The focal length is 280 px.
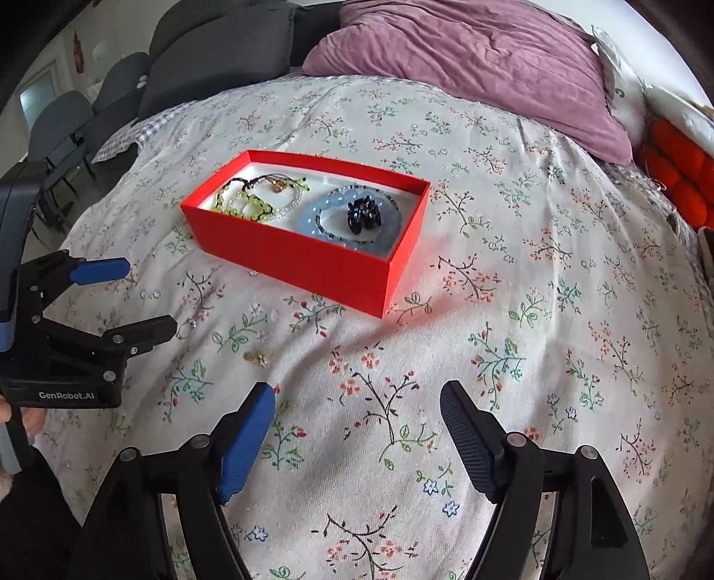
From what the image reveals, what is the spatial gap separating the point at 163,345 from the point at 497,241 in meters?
0.296

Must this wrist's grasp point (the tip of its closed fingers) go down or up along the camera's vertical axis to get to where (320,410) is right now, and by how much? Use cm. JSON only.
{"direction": "down", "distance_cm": 1.9}

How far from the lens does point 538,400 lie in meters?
0.149

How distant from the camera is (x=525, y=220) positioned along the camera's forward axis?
0.233 meters

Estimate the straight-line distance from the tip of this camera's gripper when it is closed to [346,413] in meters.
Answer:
0.031

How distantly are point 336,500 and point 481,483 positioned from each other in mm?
86

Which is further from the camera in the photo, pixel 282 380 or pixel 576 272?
pixel 576 272

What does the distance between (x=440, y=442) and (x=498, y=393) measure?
0.163ft

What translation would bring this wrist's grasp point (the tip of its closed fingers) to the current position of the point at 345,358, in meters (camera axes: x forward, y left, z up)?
(0.037, 0.009, 0.010)

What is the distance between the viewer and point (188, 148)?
0.389 metres

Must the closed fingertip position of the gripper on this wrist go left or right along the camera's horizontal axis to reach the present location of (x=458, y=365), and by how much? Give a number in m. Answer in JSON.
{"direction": "right", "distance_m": 0.062}

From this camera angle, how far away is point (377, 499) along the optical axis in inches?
4.76

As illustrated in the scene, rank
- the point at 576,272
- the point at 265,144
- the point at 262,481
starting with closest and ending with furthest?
the point at 262,481 → the point at 576,272 → the point at 265,144

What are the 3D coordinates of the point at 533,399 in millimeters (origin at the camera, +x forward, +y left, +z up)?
(150, -117, -57)

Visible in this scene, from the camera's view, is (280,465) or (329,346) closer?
(280,465)

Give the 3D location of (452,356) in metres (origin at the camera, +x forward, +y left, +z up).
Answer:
(0.167, -0.060, -0.027)

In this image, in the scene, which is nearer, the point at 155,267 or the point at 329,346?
the point at 329,346

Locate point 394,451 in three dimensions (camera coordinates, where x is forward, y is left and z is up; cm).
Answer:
(13.7, -2.0, -7.6)

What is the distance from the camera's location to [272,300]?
18.9 cm

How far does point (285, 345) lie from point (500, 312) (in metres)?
0.152

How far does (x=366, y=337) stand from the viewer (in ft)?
0.573

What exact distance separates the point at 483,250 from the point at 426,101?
296mm

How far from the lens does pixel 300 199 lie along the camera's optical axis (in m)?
0.203

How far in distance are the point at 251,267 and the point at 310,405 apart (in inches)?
4.73

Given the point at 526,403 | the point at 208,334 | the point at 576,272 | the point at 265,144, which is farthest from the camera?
the point at 265,144

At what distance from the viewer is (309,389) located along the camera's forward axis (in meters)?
0.159

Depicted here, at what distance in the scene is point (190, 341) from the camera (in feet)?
0.581
